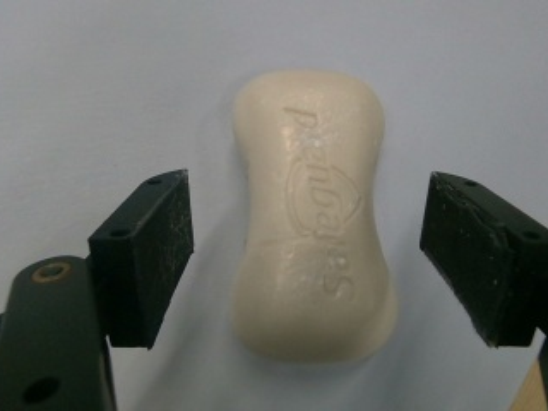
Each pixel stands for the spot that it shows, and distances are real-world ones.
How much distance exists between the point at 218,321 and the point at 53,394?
8.1 cm

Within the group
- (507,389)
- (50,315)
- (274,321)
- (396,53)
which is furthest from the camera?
(396,53)

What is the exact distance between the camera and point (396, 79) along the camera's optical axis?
0.492ft

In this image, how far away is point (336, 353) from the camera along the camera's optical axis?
0.105m

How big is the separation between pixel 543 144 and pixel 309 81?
0.107 metres

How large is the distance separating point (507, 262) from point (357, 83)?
0.233 ft

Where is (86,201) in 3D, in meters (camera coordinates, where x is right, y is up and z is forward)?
(-0.066, 0.001, 0.132)

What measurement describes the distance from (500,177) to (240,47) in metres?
0.116

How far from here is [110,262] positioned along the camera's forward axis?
73mm

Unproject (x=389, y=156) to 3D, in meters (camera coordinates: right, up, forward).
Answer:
(0.045, 0.019, 0.143)

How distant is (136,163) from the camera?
136 mm

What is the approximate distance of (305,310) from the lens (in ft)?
0.332

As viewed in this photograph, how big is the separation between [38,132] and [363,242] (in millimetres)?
121

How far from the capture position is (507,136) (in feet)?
0.489

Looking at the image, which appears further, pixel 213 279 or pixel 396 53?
pixel 396 53

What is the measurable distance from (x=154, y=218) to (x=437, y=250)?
73 mm

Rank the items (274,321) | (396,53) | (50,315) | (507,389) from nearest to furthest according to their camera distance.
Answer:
(50,315)
(274,321)
(507,389)
(396,53)

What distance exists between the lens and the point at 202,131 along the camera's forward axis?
0.460 feet

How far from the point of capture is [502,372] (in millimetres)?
131

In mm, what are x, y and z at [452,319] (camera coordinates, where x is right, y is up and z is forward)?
(65, -42, 133)

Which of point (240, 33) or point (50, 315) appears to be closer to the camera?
point (50, 315)

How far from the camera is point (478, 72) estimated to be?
154 millimetres

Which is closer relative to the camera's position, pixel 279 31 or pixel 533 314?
pixel 533 314
